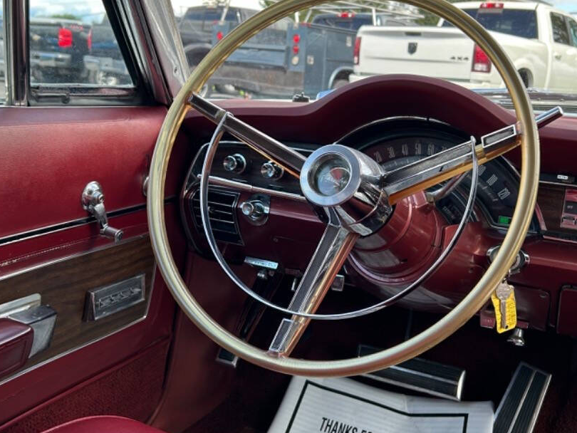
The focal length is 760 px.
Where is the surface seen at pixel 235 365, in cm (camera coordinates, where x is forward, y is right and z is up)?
(229, -16, -45)

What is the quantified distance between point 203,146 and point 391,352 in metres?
0.94

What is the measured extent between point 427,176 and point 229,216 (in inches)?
26.8

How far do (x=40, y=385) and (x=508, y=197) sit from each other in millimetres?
1042

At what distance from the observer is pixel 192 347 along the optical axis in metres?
2.12

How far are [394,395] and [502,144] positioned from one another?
128cm

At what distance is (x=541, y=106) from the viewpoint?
195 cm

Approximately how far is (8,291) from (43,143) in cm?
29

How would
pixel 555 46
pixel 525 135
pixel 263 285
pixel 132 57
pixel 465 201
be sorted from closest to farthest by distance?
1. pixel 525 135
2. pixel 465 201
3. pixel 132 57
4. pixel 263 285
5. pixel 555 46

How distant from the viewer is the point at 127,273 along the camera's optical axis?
1.78 metres

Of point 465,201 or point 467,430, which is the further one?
point 467,430

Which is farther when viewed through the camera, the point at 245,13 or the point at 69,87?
the point at 245,13

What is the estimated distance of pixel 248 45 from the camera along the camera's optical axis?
2.93 metres

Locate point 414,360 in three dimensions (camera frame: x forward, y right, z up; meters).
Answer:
(2.27, 0.38, -0.43)

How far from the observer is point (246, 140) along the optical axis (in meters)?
1.34

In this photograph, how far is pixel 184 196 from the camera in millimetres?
1857

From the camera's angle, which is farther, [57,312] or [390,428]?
[390,428]

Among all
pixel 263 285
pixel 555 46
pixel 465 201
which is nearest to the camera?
pixel 465 201

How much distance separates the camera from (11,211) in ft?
4.64

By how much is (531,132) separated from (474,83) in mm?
1173

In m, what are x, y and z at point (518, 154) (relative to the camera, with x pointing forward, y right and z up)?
(1.50, 0.46, 0.12)

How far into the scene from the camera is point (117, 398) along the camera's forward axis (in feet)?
6.09

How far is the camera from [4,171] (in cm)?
139
